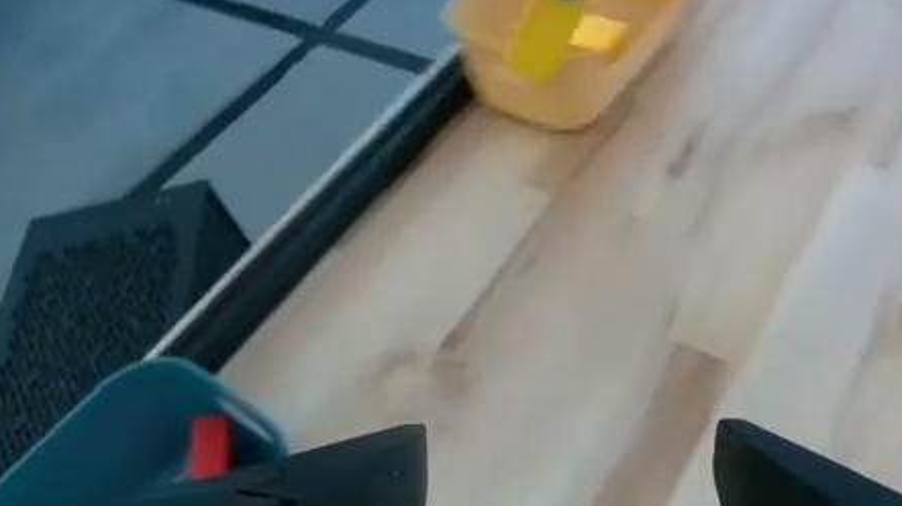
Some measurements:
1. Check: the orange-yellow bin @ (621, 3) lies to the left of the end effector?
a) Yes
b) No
b)
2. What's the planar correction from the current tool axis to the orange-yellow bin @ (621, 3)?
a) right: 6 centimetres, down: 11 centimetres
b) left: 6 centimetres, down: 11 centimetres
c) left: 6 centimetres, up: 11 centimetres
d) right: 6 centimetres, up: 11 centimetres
d)
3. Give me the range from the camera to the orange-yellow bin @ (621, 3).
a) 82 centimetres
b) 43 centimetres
b)
